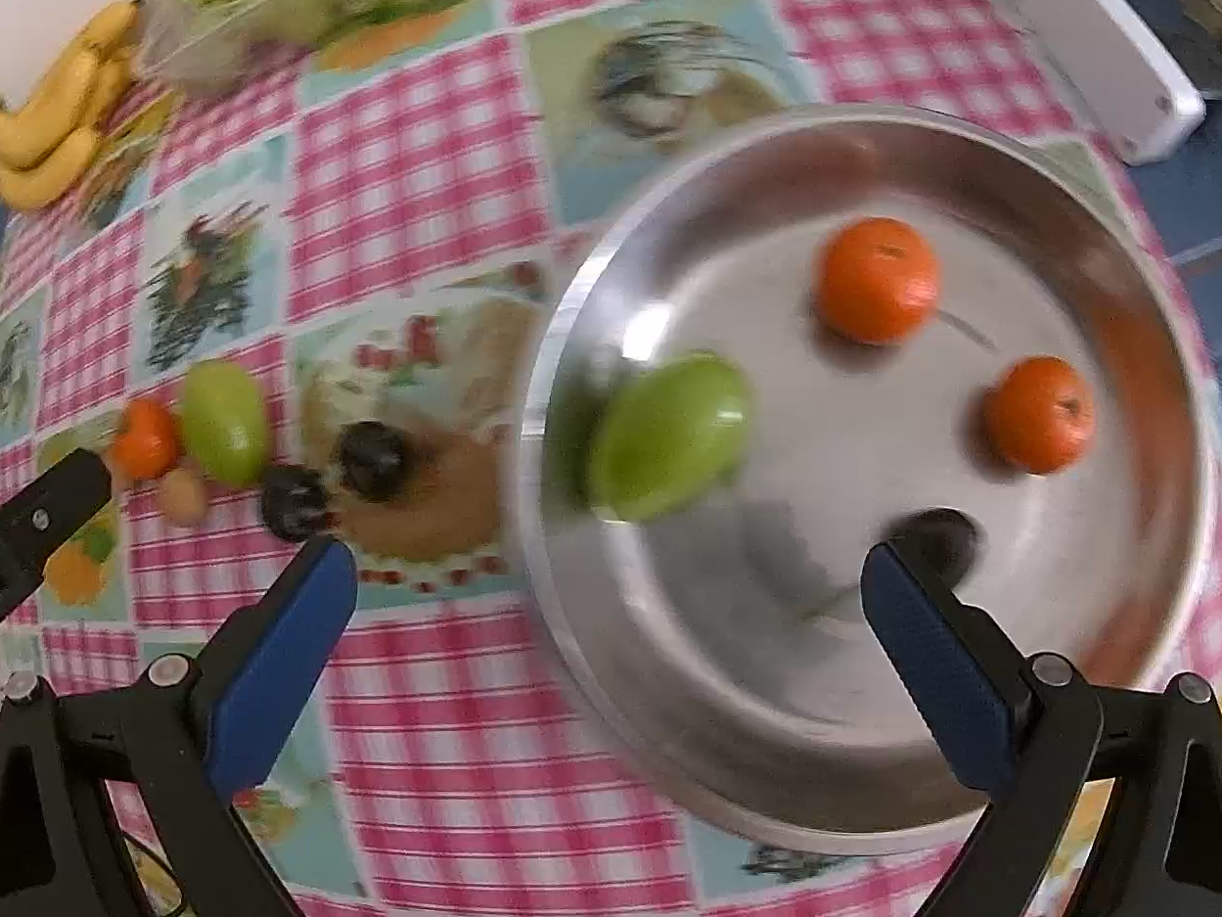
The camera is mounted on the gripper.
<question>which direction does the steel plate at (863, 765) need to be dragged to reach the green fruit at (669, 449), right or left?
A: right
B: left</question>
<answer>B: left</answer>
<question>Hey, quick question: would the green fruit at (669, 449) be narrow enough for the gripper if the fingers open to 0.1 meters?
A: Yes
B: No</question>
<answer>A: Yes</answer>
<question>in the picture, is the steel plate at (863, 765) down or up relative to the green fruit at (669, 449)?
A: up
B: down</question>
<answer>B: down</answer>
